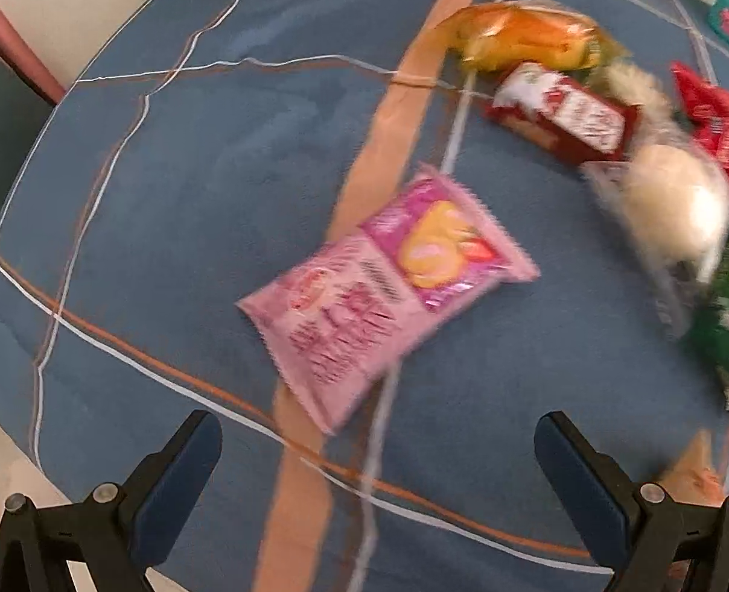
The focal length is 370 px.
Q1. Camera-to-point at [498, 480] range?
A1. about 13.8 centimeters

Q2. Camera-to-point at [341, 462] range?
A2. about 14.5 centimeters

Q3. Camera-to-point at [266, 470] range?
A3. about 14.5 centimeters

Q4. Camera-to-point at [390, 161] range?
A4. about 18.7 centimeters

